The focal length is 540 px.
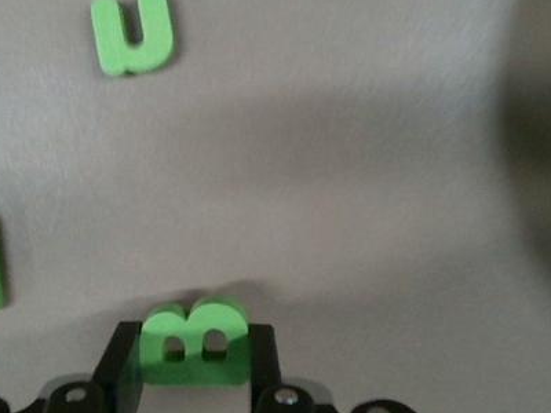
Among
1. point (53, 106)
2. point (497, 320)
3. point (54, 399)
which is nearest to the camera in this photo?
point (54, 399)

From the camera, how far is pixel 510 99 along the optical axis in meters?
0.172

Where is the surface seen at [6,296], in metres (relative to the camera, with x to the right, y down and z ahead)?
(-0.088, 0.030, 0.169)

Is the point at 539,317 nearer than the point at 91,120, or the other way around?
the point at 91,120

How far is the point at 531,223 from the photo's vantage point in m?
0.179

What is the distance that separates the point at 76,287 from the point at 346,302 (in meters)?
0.088

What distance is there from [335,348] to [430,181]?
6.2 centimetres

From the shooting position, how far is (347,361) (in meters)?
0.181

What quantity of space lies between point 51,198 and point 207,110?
0.057 metres

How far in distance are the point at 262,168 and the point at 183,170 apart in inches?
0.98

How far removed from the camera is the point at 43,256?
0.552 feet

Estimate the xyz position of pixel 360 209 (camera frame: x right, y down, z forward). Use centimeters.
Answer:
(2.7, 0.1, 17.4)

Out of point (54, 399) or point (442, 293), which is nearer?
point (54, 399)

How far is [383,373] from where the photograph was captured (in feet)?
0.599

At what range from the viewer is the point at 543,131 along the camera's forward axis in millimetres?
175

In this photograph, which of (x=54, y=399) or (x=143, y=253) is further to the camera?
(x=143, y=253)

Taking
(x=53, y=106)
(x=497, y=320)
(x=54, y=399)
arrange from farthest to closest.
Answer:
(x=497, y=320) → (x=53, y=106) → (x=54, y=399)

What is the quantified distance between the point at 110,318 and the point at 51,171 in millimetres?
52

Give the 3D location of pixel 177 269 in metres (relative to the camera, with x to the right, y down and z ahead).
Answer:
(-0.032, 0.020, 0.172)

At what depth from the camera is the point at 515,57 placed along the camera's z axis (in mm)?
170

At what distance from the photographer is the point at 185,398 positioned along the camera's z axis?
0.179 meters

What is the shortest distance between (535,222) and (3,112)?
173 millimetres

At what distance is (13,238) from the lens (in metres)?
0.167
